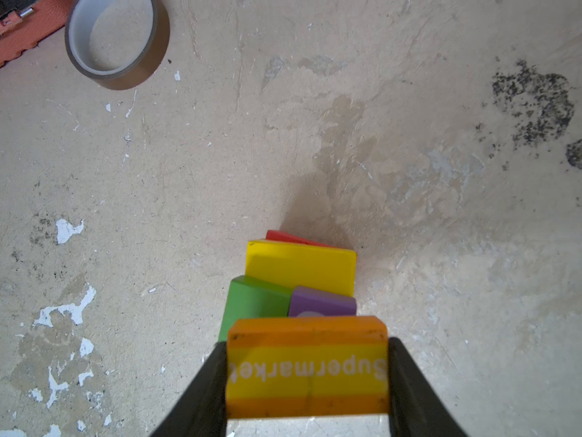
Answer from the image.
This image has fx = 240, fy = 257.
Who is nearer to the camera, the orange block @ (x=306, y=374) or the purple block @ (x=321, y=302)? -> The orange block.
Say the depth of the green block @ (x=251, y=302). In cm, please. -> 11.7 cm.
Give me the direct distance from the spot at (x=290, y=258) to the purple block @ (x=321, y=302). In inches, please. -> 1.1 in.
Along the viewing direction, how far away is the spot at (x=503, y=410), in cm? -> 15.5 cm.
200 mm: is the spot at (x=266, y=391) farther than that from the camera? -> No.
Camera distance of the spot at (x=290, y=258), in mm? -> 129 mm.
